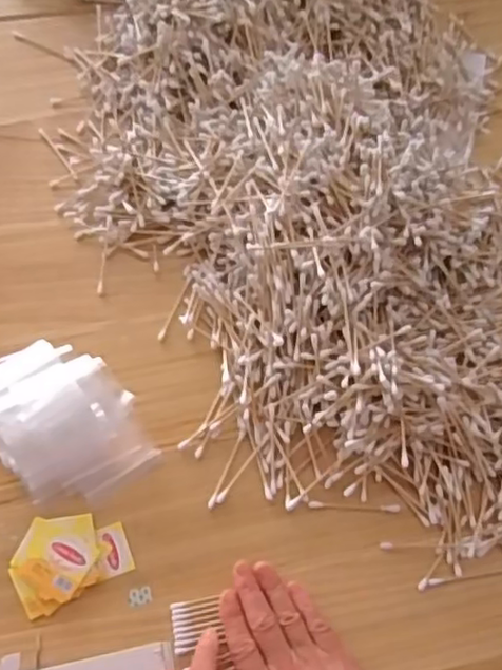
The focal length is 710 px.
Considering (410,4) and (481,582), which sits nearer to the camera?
(481,582)

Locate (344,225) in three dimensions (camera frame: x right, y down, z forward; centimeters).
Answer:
(7.3, -8.1, 56.3)

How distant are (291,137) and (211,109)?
10.7 centimetres

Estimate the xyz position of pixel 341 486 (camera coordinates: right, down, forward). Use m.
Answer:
(0.068, 0.116, 0.518)

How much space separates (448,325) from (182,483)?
0.801 ft

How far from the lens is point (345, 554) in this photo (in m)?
0.501

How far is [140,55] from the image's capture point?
0.690 m

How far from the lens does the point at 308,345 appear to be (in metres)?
0.537

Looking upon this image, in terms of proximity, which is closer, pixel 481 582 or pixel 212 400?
pixel 481 582

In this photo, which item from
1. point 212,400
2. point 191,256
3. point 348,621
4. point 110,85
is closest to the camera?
point 348,621

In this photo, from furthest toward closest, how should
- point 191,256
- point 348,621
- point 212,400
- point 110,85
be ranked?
point 110,85 > point 191,256 > point 212,400 > point 348,621

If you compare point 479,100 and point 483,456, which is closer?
point 483,456

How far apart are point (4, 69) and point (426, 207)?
0.432 meters

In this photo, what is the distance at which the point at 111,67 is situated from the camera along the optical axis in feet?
2.302

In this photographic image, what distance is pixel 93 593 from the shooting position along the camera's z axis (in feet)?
1.573

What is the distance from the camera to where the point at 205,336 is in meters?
0.583

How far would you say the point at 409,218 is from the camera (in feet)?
1.883

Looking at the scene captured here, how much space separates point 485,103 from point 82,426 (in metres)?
0.488

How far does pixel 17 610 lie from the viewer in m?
0.471

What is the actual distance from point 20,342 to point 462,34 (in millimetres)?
531

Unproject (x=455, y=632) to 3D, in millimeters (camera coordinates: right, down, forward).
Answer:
(142, 207, 464)

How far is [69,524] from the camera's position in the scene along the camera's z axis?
0.498 metres

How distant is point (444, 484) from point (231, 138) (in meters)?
0.340
